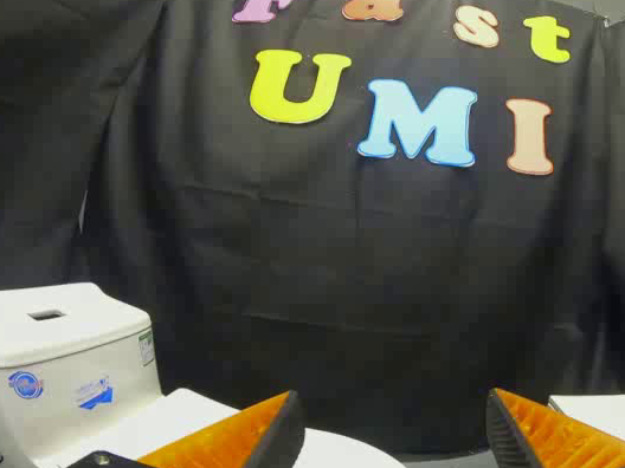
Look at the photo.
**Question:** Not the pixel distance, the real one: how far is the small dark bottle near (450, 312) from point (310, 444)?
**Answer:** not in frame

**Question:** is there a black cloth wall here
Return a boolean.
**Answer:** true

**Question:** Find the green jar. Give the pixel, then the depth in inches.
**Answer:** not found

